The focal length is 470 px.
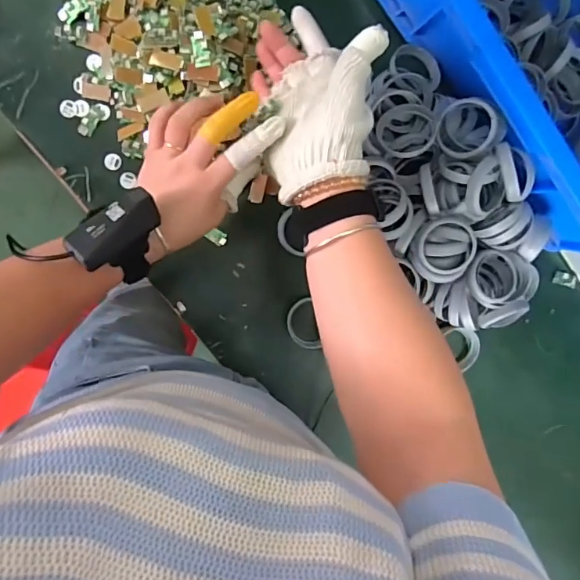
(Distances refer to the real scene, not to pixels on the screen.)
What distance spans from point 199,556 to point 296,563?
41 mm

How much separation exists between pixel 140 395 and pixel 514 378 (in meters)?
0.497

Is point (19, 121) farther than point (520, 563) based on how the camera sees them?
Yes

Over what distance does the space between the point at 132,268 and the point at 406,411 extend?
0.809ft

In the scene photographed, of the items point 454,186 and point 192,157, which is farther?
point 454,186

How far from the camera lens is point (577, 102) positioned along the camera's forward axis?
0.528 meters

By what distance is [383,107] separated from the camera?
491 mm

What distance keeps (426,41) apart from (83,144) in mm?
393

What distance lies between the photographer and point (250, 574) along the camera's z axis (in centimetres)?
20.2

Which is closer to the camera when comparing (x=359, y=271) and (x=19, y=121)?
(x=359, y=271)

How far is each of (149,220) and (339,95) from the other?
0.582ft

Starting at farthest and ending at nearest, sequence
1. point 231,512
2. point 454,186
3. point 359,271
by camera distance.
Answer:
point 454,186
point 359,271
point 231,512

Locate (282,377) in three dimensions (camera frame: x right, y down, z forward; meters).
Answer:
(-0.009, 0.104, 0.568)

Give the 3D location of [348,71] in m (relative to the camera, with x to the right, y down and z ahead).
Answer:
(0.045, -0.167, 0.349)

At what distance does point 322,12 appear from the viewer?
19.52 inches

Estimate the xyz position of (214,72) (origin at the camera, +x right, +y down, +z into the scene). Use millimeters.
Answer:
(-75, -215, 448)

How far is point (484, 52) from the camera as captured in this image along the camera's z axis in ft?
1.394

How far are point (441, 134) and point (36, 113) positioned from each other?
0.426m

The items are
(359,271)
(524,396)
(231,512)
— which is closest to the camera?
(231,512)

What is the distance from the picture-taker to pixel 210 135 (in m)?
0.368

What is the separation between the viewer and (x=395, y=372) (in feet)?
1.048

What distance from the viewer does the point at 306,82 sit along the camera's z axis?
390 millimetres

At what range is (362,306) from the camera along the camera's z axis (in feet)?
1.107
